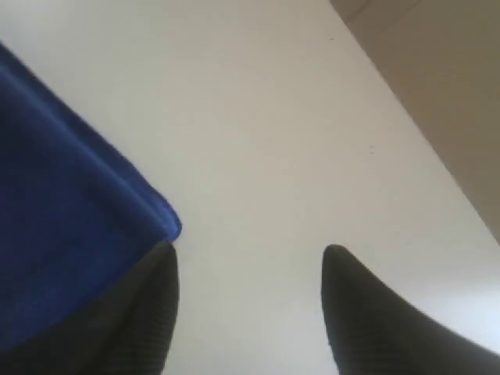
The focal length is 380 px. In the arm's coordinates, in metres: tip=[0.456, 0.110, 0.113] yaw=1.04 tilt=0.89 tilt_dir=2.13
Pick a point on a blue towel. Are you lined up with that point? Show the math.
Blue towel: pixel (82, 215)
Where the gripper would land if lowered straight down: (146, 304)
Gap right in the image ≈ -0.041 m
Gap up in the image ≈ 0.038 m
Image right, in the arm's axes = (cos(yaw), sin(yaw)) = (cos(1.04), sin(1.04)) = (0.506, 0.862)
Image up, in the arm's axes = (-sin(yaw), cos(yaw)) = (-0.862, 0.506)
Move = gap right × image right + gap up × image up = -0.041 × (0.506, 0.862) + 0.038 × (-0.862, 0.506) = (-0.054, -0.016) m
Goal = tip + move = (0.456, 0.110) + (-0.054, -0.016) = (0.402, 0.094) m
Length of the move = √((-0.054)² + (-0.016)²) = 0.056 m
Lined up (within 0.02 m)? 0.056 ≥ 0.02, so no
